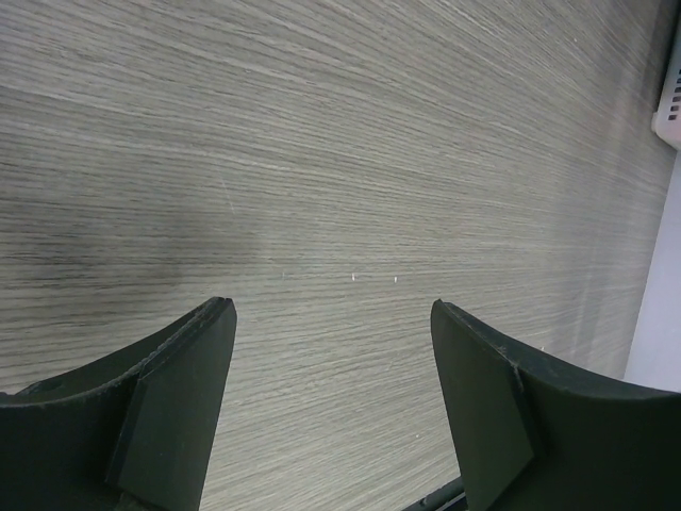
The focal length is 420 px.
Input: How far does pixel [341, 362] lie from the point of view of this shot (mm)? Roughly is fine. Answer in a sentence.
Output: It's 229 millimeters away.
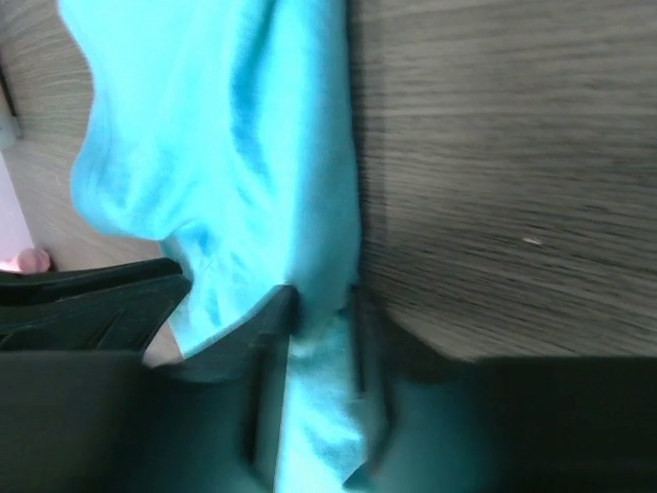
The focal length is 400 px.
Input: How far does pixel [254, 48] lie from the point of view of this shot (mm)? Roughly is fine. Answer in a sentence.
Output: It's 122 millimeters away.
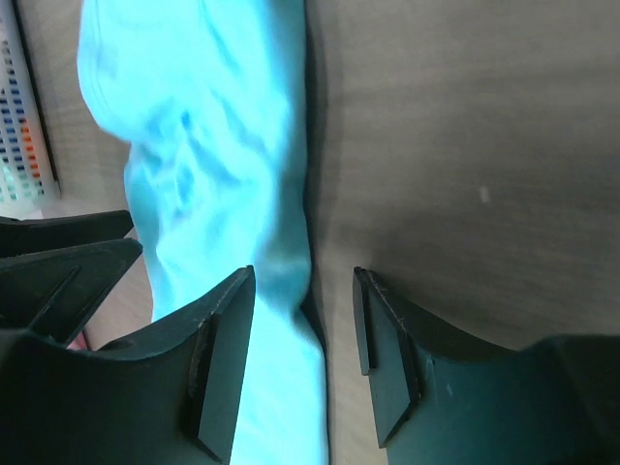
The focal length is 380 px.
Input: How far does pixel [578, 318] lie from the point of view of this shot (mm)? Roughly is fine. Answer in a sentence.
Output: It's 102 millimeters away.
